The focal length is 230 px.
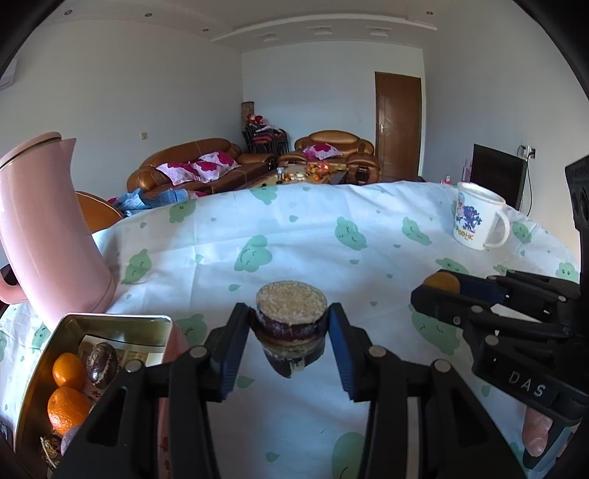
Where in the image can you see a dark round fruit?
[101,365]

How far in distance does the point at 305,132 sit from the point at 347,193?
162.02 inches

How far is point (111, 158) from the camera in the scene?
5.652ft

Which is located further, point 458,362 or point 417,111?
point 417,111

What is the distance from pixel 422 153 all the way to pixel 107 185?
16.005 feet

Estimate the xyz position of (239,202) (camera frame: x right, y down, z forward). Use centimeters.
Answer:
(-7.4, -7.5, 33.2)

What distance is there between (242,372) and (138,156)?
2873mm

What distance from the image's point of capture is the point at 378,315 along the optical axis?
199 millimetres

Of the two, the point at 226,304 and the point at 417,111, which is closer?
the point at 226,304

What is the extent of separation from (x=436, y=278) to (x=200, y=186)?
2.201 metres

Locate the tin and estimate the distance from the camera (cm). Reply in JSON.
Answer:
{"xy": [114, 321], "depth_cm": 14.5}

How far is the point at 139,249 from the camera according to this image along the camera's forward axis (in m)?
0.286

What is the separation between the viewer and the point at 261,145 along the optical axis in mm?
3661

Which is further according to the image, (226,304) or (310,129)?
(310,129)

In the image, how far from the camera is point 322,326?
105mm

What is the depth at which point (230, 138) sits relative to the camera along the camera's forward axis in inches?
145.65

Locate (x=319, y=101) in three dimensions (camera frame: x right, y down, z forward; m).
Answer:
(0.581, -2.789, 3.460)

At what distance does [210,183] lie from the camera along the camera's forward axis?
2.231 metres

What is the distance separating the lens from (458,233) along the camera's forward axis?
0.311 metres
